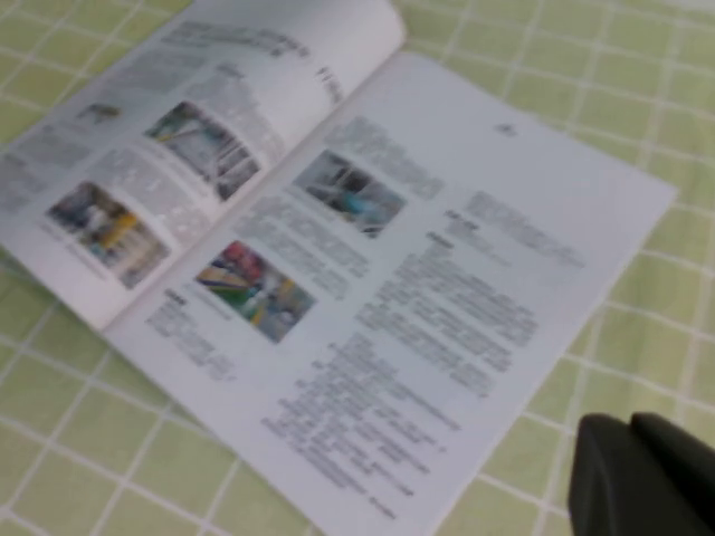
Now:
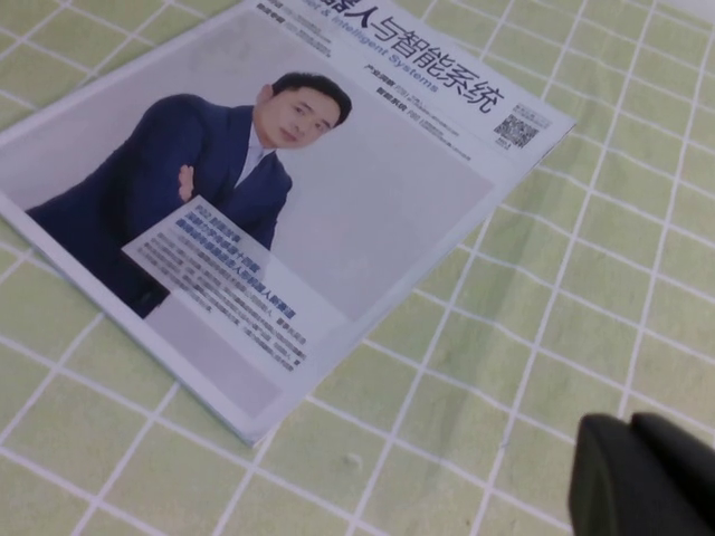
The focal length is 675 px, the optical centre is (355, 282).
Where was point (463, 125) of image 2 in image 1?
[556, 217]
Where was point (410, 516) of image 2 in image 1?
out of view
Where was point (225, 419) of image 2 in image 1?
out of view
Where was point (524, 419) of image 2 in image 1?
out of view
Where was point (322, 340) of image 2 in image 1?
[432, 474]
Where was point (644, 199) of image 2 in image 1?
out of view
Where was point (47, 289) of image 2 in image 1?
[188, 448]
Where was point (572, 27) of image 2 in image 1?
[670, 76]
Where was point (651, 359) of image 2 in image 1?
out of view
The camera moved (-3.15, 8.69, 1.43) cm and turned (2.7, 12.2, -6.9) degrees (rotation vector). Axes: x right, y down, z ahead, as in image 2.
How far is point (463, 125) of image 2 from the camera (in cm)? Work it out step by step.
Match in image 1: (556, 217)
Lens distortion: small
With the camera's turn undone = (556, 217) rotated by (-2.7, -12.2, 6.9) degrees = (411, 266)
Shift in y = 266 - 125 = 141 px
Pixels from centre = 266 - 282 = -16 px
Depth = (focal length * move down - pixels from centre * move ahead) / shift = (675 * 8.69 - (-16) * 1.43) / 141 = (5865.75 - (-22.88)) / 141 = 5888.63 / 141 = 41.8 cm
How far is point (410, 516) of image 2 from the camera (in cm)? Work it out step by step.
Match in image 1: out of view, so can't triangulate
Depth ~ 29.5 cm
